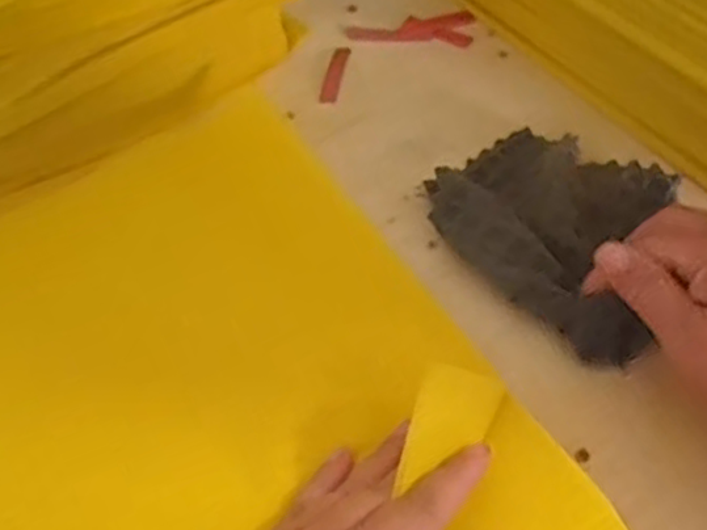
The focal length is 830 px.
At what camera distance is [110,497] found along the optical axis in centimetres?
34.7

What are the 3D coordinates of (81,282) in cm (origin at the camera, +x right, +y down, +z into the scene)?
(-13.4, 0.9, 41.2)

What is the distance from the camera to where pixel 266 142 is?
432 millimetres

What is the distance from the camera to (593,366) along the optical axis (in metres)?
0.382

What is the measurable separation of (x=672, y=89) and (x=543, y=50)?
103 mm

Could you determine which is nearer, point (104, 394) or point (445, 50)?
point (104, 394)

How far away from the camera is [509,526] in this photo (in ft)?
1.032

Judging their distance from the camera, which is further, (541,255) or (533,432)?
(541,255)

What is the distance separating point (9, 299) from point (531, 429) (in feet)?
0.841

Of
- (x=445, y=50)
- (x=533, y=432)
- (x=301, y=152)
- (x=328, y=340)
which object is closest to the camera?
(x=533, y=432)

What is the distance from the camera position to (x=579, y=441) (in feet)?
1.227

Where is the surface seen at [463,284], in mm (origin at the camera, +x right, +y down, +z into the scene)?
(55, 10, 414)

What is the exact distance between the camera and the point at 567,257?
15.71 inches

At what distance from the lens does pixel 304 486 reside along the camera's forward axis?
13.33 inches

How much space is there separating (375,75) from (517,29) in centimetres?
8.9

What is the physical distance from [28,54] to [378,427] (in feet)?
0.837

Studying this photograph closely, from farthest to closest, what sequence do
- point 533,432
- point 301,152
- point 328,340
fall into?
point 301,152 → point 328,340 → point 533,432

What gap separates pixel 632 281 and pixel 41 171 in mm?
316

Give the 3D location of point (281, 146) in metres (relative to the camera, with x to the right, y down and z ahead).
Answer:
(-0.037, -0.061, 0.430)

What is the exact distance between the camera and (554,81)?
0.481 m

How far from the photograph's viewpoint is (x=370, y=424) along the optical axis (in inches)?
13.87

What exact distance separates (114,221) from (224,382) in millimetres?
115

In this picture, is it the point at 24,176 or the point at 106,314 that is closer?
the point at 106,314
